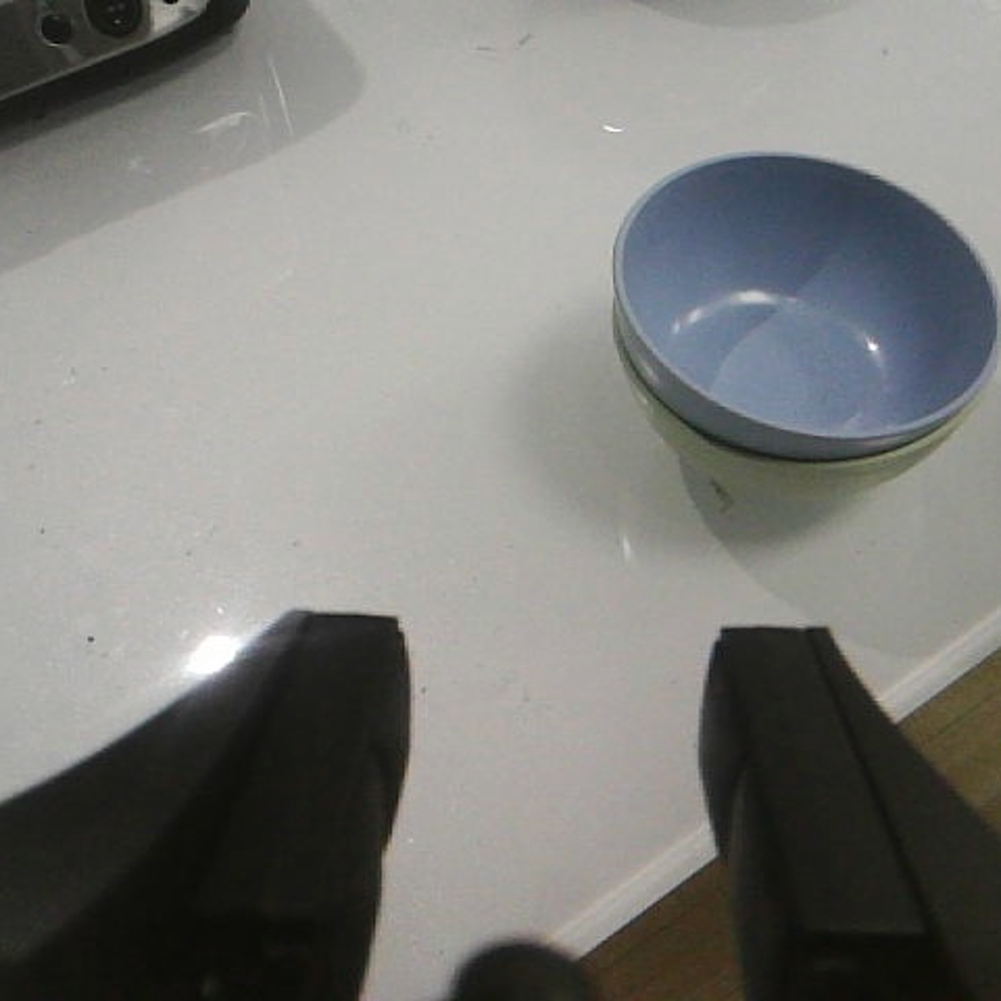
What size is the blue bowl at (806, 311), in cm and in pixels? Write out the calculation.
Actual size ≈ 13.3 cm
Edges: (616, 307), (995, 307)
Size in pixels = 995 - 616 = 379 px
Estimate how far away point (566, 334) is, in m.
0.443
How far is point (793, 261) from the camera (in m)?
0.411
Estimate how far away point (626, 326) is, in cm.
33.5
